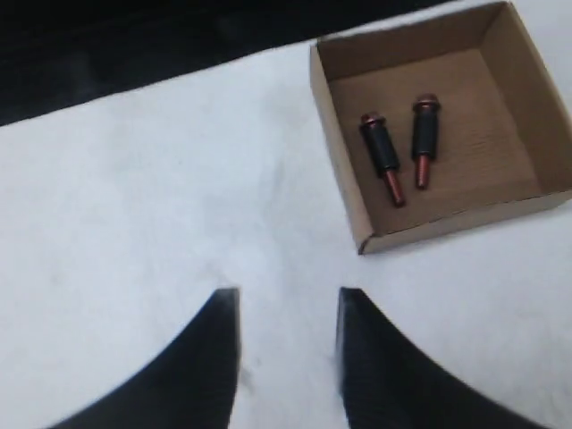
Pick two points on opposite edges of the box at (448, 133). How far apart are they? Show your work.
Physical size: about 14.8 cm
Opposite edges: (420, 21), (472, 228)
Size in pixels = sqrt((472 - 420)^2 + (228 - 21)^2) = 213 px
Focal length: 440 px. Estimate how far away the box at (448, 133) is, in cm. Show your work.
Distance = focal length * physical size / size in pixels = 440 * 14.8 / 213 = 30.6 cm
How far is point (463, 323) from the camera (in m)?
0.292
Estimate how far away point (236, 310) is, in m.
0.103
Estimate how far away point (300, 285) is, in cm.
31.1
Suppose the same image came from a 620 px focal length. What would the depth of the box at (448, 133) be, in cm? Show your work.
Distance = focal length * physical size / size in pixels = 620 * 14.8 / 213 = 43.1 cm
